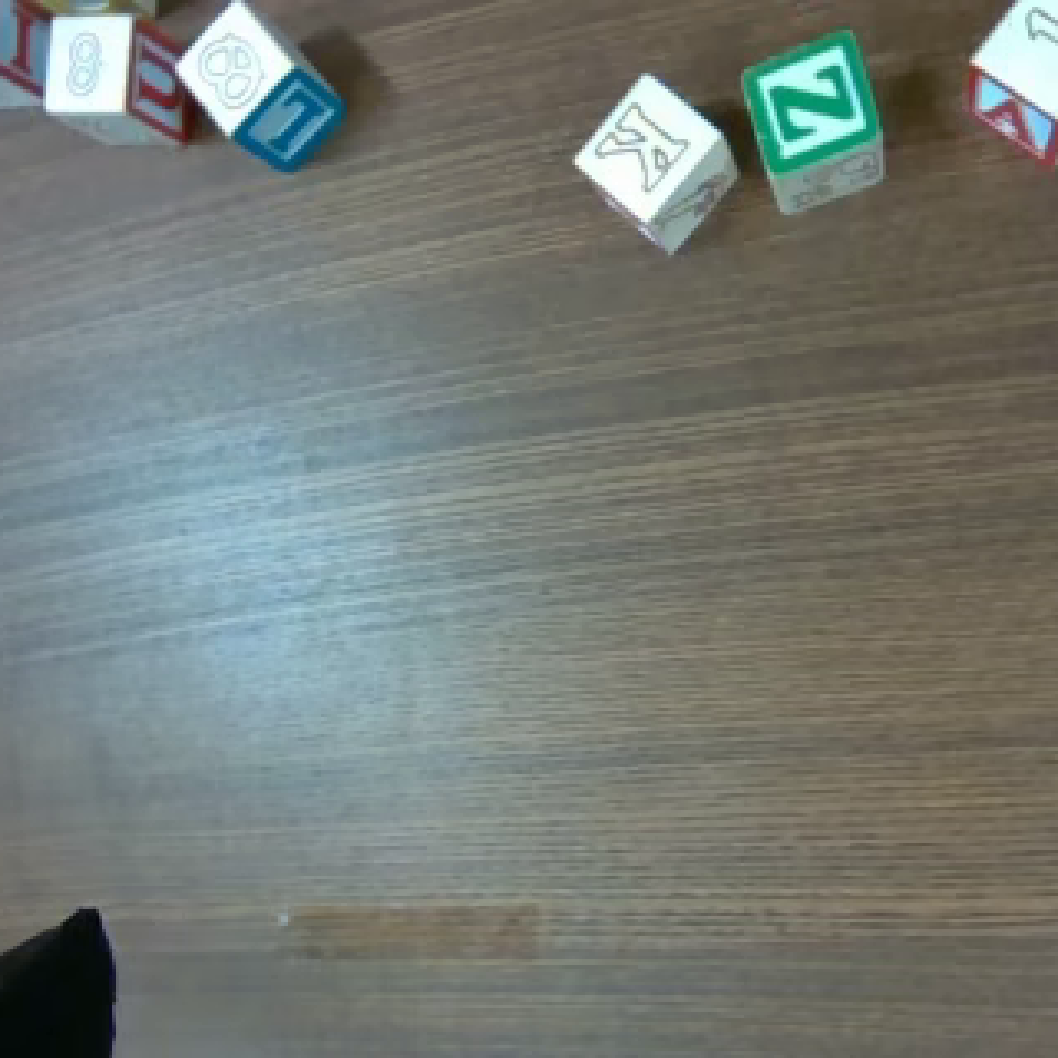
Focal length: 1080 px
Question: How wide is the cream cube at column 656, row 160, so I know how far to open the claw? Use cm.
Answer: About 3.6 cm

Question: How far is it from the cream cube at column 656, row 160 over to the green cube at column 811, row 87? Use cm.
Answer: About 4.3 cm

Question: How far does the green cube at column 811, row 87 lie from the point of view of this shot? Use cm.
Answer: About 27.0 cm

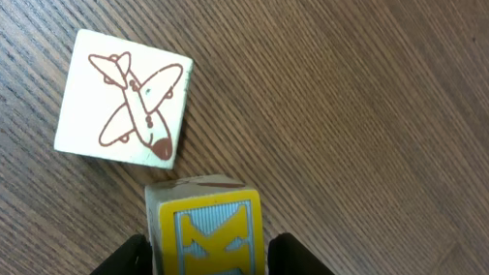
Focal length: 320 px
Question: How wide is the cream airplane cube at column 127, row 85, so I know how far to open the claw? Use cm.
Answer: About 2.9 cm

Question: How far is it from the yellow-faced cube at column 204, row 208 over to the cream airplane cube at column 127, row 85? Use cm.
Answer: About 3.7 cm

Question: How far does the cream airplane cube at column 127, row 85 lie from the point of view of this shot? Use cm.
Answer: About 7.9 cm

